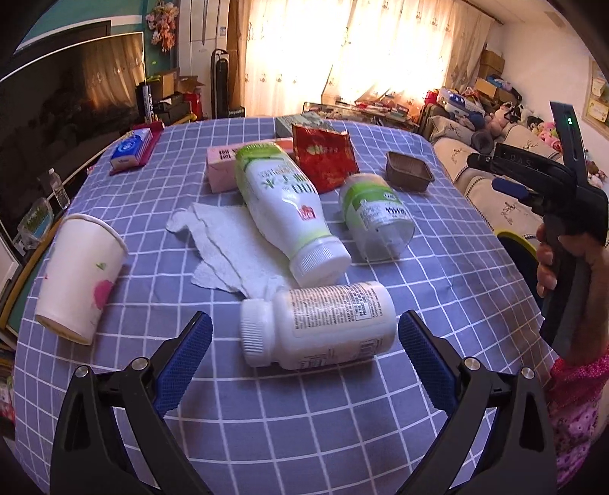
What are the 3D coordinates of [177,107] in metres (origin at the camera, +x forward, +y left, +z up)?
(1.494, 1.053, 1.210)

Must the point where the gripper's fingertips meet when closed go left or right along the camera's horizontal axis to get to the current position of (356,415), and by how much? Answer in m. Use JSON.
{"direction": "right", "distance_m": 0.034}

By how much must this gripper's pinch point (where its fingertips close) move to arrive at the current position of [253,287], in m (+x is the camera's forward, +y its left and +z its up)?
(0.038, 0.036, 0.008)

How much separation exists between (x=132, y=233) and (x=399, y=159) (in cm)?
36.5

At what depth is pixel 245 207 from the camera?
0.23m

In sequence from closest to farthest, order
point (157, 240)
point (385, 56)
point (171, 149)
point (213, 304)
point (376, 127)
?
point (213, 304), point (157, 240), point (171, 149), point (376, 127), point (385, 56)

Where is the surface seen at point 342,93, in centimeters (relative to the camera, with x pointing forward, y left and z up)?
(225.7, -46.6, 183.6)

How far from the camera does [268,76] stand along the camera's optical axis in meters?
2.14

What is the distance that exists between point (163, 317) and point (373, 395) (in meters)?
0.16

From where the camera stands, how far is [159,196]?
243 millimetres

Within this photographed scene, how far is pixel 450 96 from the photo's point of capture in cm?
157.9

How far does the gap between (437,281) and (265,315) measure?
6.68 inches

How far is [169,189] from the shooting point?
25.4cm

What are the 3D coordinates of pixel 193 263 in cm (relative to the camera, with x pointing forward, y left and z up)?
(18.5, 9.3, -1.1)

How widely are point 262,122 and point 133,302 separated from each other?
0.36 meters

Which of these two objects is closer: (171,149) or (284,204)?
(284,204)

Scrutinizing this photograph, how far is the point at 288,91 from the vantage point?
2.27 m

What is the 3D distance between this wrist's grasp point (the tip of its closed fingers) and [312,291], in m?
0.01

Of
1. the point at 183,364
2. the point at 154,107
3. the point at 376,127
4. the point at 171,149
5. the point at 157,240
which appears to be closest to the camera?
the point at 183,364

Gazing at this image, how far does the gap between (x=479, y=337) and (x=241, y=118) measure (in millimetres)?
474

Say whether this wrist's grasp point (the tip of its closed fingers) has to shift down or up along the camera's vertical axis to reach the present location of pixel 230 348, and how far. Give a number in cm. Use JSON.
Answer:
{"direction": "down", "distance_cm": 3.1}

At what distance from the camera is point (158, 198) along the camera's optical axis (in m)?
0.24

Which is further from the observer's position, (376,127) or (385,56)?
(385,56)

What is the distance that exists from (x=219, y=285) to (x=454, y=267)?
23.1cm

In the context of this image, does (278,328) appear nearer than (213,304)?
Yes

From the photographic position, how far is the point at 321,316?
11.7 centimetres

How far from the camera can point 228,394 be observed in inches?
4.80
